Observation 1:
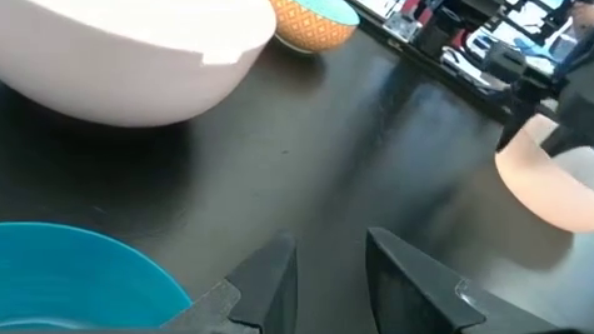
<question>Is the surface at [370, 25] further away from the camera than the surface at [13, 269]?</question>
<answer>Yes</answer>
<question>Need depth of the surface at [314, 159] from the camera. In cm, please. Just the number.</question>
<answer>35.7</answer>
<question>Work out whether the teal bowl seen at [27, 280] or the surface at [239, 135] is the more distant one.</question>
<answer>surface at [239, 135]</answer>
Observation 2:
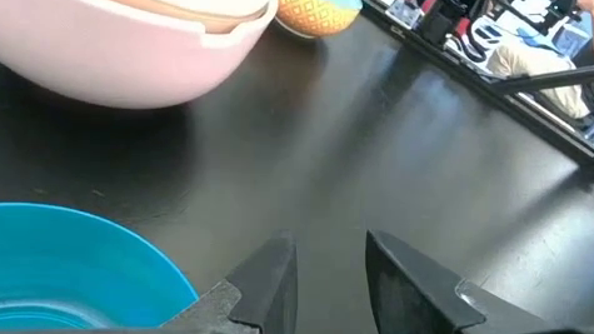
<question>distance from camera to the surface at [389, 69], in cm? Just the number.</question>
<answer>57.9</answer>
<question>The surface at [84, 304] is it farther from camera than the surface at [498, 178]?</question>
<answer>No</answer>
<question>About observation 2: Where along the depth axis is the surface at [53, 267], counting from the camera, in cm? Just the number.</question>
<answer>16.5</answer>
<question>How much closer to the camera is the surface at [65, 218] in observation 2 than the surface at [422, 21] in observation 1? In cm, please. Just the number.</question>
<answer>53.5</answer>
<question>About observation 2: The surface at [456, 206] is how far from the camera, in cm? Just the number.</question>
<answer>39.1</answer>
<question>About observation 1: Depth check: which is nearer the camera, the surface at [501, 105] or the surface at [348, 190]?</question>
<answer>surface at [348, 190]</answer>
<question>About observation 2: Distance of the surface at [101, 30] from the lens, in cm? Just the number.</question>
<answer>18.3</answer>
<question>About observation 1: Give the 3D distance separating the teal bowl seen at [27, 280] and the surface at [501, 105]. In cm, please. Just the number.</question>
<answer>73.8</answer>
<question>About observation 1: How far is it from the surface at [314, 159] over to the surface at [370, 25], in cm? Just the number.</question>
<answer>45.3</answer>
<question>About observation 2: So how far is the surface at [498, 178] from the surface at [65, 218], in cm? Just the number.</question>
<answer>47.0</answer>
